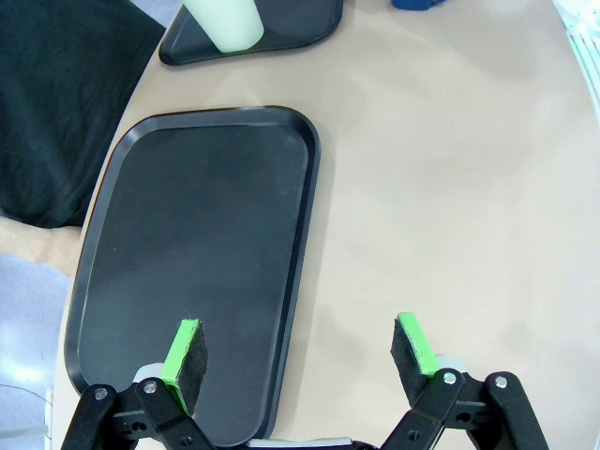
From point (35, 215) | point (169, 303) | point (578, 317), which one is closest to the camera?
point (578, 317)

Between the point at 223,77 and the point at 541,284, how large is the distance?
1.346 feet

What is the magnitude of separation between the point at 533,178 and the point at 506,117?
2.73 inches

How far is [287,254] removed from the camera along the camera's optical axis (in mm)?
295

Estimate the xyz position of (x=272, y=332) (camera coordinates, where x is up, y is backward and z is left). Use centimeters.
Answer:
(-8.6, -27.9, 2.3)

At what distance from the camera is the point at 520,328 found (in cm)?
23.0

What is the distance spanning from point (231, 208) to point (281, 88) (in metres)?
0.149

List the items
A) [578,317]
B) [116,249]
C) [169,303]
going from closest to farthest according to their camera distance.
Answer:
[578,317]
[169,303]
[116,249]

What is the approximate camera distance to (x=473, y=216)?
0.877 feet

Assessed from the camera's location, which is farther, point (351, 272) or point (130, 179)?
point (130, 179)

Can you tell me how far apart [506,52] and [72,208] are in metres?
0.608

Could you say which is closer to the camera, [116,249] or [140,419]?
[140,419]

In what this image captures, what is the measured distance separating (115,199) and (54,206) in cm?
13.0

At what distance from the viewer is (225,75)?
38.6 cm

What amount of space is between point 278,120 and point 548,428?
1.287 feet

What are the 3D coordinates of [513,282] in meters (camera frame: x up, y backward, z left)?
(-0.043, -0.243, -0.179)

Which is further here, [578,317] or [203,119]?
[203,119]

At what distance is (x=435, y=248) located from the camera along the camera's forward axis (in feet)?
0.881

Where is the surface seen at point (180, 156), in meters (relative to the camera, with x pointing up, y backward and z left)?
(0.084, -0.360, 0.134)

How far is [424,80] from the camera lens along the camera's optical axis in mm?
316

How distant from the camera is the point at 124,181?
37.3 centimetres

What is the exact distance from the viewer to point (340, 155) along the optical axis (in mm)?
314

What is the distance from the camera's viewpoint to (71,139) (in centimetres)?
37.8
